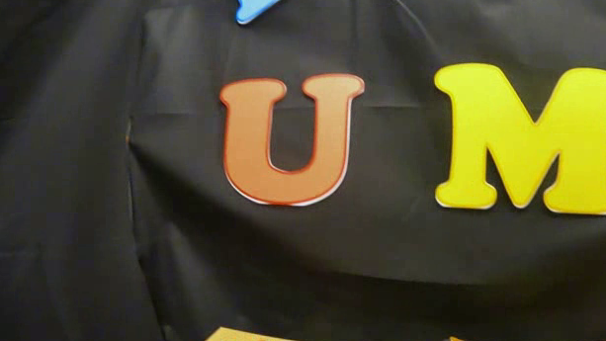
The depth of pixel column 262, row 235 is 23 inches.
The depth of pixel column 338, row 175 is 21 inches.
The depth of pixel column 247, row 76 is 23 inches.
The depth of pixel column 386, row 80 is 20 inches.
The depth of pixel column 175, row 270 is 25 inches.
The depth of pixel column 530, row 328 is 18 inches.
